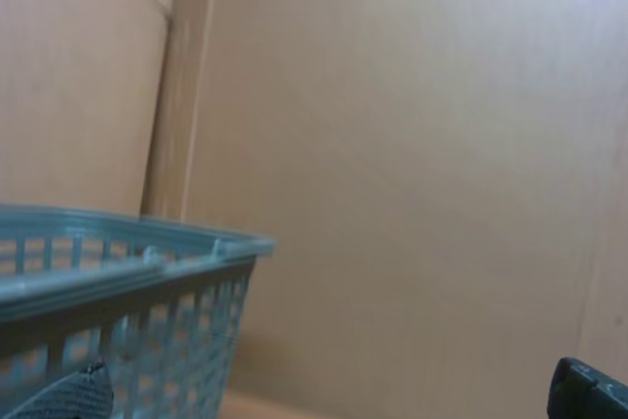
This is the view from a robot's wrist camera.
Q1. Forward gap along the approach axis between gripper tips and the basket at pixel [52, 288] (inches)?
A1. 3.3 inches.

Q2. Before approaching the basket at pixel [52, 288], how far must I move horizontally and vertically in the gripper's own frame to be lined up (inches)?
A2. Left 4.7 inches; down 1.2 inches.

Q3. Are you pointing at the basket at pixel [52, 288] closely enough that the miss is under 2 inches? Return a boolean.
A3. False

